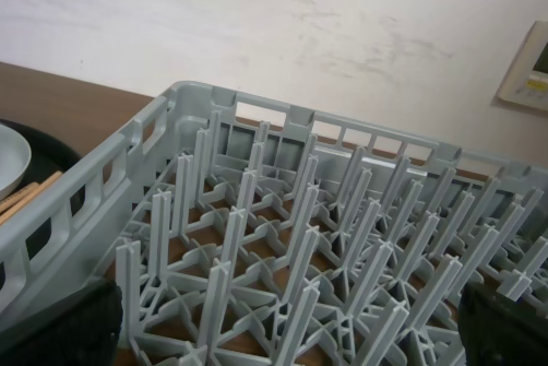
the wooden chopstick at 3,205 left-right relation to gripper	Left
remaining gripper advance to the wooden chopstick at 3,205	20 centimetres
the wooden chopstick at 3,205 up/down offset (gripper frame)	Down by 9 centimetres
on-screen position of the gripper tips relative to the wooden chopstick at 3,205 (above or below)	Below
